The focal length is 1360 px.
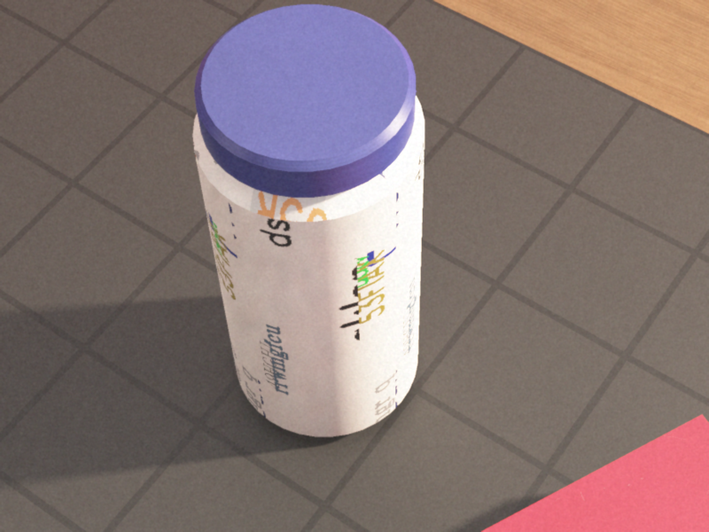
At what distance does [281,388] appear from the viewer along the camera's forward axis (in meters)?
0.44

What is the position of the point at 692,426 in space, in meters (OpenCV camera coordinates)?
(0.105, 0.050, 0.422)

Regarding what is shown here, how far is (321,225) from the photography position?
0.36m

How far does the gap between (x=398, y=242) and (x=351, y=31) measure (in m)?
0.06

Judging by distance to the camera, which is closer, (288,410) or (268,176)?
(268,176)

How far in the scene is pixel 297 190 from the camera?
0.35 meters

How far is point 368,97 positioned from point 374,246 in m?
0.04

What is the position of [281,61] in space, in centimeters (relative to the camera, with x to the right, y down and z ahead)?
(-2.0, -5.5, 36.5)

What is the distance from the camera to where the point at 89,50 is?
573 millimetres

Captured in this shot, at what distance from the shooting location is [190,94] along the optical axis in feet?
1.83

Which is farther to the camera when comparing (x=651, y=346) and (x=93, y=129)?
(x=93, y=129)

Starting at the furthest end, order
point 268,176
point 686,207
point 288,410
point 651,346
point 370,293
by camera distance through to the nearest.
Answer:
1. point 686,207
2. point 651,346
3. point 288,410
4. point 370,293
5. point 268,176

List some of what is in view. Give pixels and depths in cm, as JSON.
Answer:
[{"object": "jar", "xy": [315, 212], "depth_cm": 35.9}]

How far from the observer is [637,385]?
1.568ft

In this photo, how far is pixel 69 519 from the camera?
454mm

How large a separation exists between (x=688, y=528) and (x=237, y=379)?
0.17m

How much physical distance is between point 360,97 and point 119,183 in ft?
0.66

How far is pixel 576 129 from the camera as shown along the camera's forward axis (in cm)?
54.3
